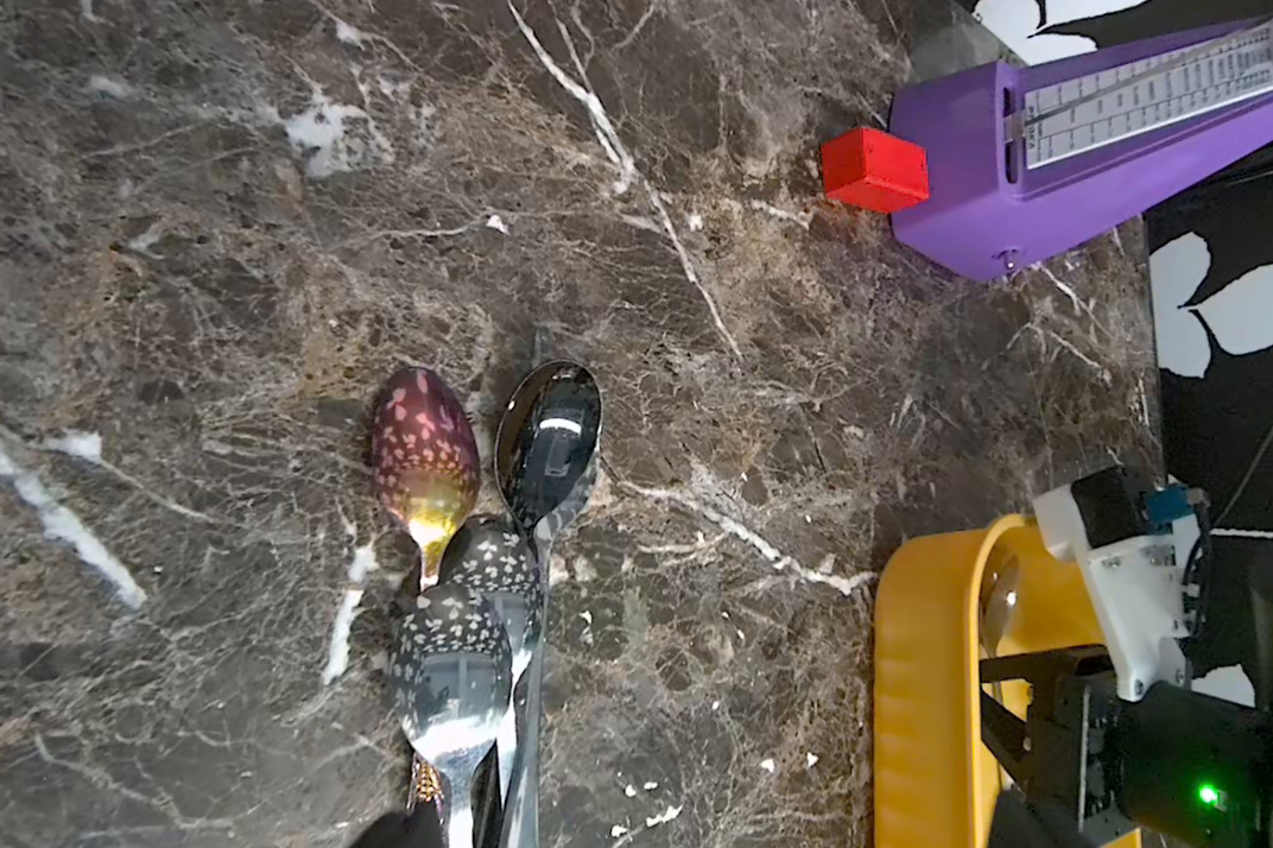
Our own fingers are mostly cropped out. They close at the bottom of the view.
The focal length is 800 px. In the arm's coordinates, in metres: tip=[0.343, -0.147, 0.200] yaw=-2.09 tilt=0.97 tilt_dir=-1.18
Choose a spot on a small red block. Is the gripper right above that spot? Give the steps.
Small red block: at (878, 171)
Where the gripper would land: (271, 698)
Offset right in the image: about 0.253 m
Offset up in the image: about 0.228 m
Image right, in the arm's axes = (cos(yaw), sin(yaw)) = (cos(-2.09), sin(-2.09)) = (-0.496, -0.868)
Image up, in the arm's axes = (-sin(yaw), cos(yaw)) = (0.868, -0.496)
Move = offset right * image right + offset up * image up = 0.253 * (-0.496, -0.868) + 0.228 * (0.868, -0.496) = (0.072, -0.333) m
New position = tip + move = (0.343, -0.147) + (0.072, -0.333) = (0.415, -0.480) m
Distance to move = sqrt(0.072^2 + (-0.333)^2) = 0.341 m
Lined up (within 0.02 m)? 0.341 >= 0.02, so no
